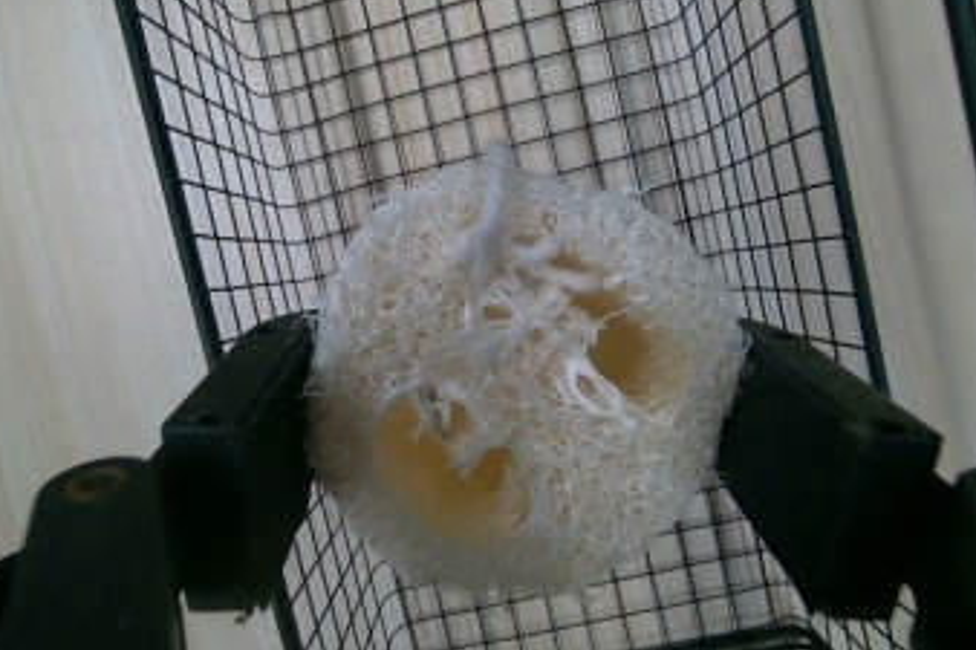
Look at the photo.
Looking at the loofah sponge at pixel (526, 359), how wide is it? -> Something like 5.1 centimeters.
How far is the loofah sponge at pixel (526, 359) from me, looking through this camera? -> Close to 6.9 centimeters.
